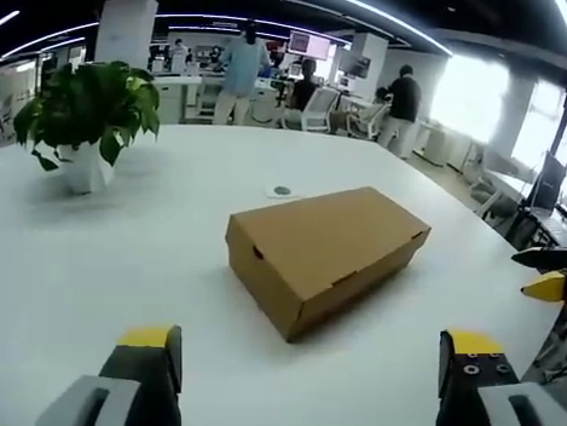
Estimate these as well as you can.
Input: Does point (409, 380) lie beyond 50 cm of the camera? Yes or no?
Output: no
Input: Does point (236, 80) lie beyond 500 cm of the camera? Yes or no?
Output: no
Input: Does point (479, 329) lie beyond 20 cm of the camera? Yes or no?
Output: yes
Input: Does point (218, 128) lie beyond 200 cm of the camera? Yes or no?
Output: no
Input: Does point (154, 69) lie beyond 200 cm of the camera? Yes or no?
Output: yes
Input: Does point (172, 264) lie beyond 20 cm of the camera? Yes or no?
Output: yes
